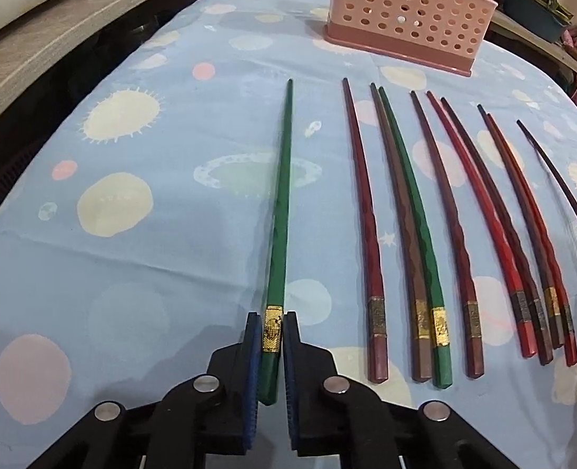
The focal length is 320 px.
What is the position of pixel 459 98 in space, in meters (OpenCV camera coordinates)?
(0.174, -0.136, 0.273)

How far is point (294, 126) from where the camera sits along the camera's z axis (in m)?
0.216

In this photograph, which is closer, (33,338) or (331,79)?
(33,338)

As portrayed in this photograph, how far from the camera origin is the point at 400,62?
11.70 inches

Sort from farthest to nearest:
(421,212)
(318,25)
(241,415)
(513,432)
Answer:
(318,25) → (421,212) → (513,432) → (241,415)

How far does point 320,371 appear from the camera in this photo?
0.082 m

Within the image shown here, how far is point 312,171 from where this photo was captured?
0.634 feet

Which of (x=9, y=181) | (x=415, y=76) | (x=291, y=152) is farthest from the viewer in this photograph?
(x=9, y=181)

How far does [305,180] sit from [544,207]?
0.200 metres

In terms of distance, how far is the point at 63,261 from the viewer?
142 mm

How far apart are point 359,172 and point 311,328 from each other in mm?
101

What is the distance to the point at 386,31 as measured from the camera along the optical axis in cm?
28.8

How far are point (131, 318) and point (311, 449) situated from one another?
10.6cm

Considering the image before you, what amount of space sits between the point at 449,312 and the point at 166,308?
0.140m

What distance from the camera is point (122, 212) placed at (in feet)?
0.536

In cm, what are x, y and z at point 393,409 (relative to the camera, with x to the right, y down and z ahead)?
(2.6, 4.3, 6.9)

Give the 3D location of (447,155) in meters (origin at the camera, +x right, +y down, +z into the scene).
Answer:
(0.121, -0.060, 0.219)

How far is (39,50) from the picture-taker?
6.29 inches

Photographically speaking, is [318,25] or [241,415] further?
[318,25]

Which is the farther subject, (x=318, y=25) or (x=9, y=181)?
(x=9, y=181)

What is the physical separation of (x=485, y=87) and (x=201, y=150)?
13.15 inches

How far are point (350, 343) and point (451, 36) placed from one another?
342mm

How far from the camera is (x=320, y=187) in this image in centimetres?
18.7
